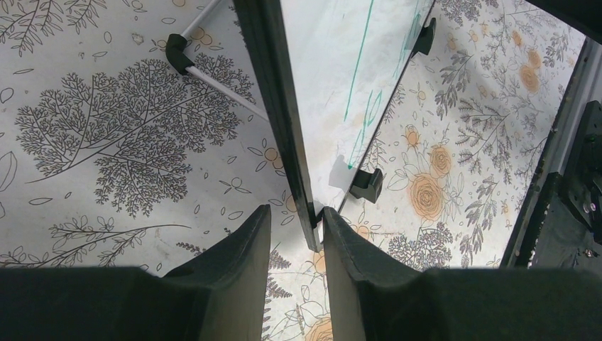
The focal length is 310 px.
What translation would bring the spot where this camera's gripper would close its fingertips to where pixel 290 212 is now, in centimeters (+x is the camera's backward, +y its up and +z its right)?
(-5.8, -0.8, -0.6)

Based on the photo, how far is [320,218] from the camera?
0.14 meters

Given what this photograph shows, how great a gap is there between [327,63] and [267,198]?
0.14m

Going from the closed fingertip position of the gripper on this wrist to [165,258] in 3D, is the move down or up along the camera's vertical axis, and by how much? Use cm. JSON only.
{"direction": "down", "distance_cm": 2.9}

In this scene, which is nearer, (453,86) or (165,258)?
(165,258)

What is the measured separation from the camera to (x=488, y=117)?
331 mm

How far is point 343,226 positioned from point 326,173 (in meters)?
0.02

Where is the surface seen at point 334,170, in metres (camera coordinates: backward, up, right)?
(-0.132, 0.001, 0.014)

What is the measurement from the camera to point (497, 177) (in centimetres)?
31.6

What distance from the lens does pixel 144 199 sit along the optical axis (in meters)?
0.17

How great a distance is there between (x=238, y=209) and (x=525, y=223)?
1.016ft

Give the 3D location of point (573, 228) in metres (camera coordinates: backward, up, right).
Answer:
(-0.354, -0.064, 0.317)

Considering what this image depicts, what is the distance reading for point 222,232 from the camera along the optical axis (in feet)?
0.61

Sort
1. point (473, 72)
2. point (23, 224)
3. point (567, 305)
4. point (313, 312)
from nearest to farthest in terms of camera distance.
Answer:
point (567, 305) < point (23, 224) < point (313, 312) < point (473, 72)

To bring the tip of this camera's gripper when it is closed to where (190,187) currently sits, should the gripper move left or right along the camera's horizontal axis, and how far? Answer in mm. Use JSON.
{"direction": "left", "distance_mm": 65}

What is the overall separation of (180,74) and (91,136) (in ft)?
0.21

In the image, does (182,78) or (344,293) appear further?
(182,78)

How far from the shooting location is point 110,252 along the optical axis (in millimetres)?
158

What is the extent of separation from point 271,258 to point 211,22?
0.541ft

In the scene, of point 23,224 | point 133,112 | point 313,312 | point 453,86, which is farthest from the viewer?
point 453,86

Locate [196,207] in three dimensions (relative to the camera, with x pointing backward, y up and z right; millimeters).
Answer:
(-182, -20, -63)

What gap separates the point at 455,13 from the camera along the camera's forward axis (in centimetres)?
34.3

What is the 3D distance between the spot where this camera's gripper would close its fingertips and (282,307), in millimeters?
79

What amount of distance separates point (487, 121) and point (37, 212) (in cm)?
38.5

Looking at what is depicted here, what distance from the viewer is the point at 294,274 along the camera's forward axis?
199mm

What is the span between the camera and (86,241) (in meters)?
0.15

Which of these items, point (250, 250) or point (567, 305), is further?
point (250, 250)
